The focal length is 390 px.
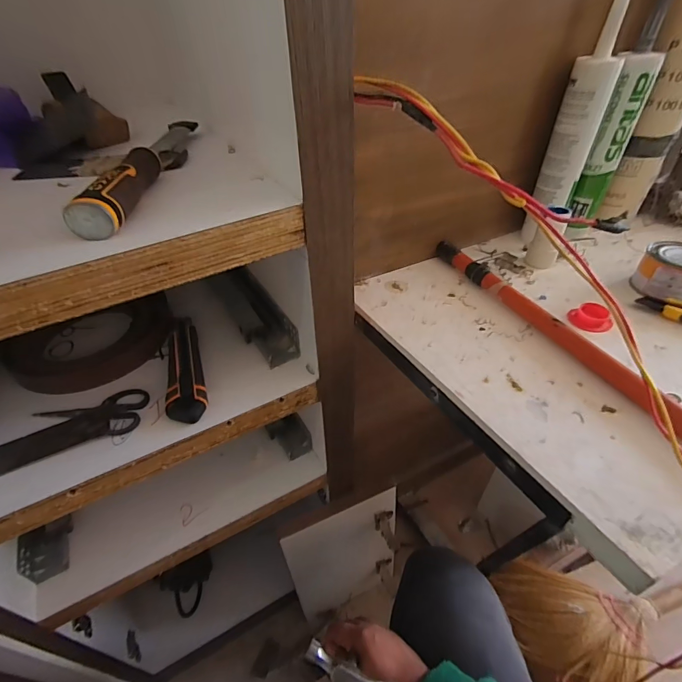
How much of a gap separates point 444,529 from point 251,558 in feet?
1.687

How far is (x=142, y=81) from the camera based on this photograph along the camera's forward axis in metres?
0.614

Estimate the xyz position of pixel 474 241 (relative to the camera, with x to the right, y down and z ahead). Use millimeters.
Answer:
(193, -142, 597)

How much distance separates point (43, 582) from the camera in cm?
50.1

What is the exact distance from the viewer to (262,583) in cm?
88.8

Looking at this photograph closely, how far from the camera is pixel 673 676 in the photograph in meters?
0.645

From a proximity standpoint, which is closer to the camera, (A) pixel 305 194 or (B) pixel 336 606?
(A) pixel 305 194

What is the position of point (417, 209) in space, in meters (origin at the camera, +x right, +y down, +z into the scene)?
(0.096, -0.163, 0.519)

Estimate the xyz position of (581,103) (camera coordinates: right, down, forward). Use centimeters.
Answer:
(27.9, -27.4, 49.7)

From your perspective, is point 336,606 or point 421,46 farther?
point 336,606

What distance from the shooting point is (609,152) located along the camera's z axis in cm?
55.1

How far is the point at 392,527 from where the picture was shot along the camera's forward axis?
0.769m

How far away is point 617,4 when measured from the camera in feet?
1.511

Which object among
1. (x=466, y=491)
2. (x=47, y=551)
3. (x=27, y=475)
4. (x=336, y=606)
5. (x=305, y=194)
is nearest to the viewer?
(x=305, y=194)

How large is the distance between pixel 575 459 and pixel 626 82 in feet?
1.522

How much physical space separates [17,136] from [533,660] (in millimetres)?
1099

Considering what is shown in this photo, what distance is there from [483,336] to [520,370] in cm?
5.7

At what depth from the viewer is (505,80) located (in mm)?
477

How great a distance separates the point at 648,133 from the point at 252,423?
65.5 centimetres

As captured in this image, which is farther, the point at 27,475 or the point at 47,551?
the point at 47,551

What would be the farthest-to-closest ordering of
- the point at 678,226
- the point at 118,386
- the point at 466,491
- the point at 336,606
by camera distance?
1. the point at 466,491
2. the point at 336,606
3. the point at 678,226
4. the point at 118,386

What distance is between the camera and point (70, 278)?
0.270m

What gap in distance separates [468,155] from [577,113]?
0.305 metres
